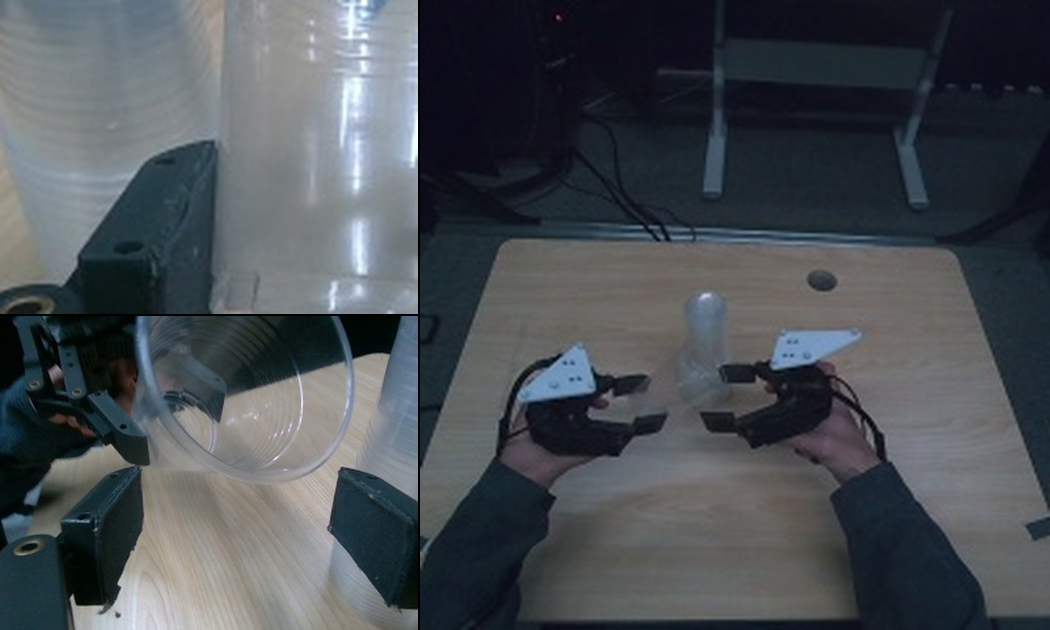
straight-line distance the spot at pixel [51, 258] to the spot at pixel [153, 4] (centimetres) ... 9.2
straight-line distance the spot at pixel [177, 195] to the spot at pixel [31, 142] (centimetres) ... 11.0
straight-line distance the spot at pixel [97, 303] to the spot at pixel [210, 120] (centimetres) ... 13.3
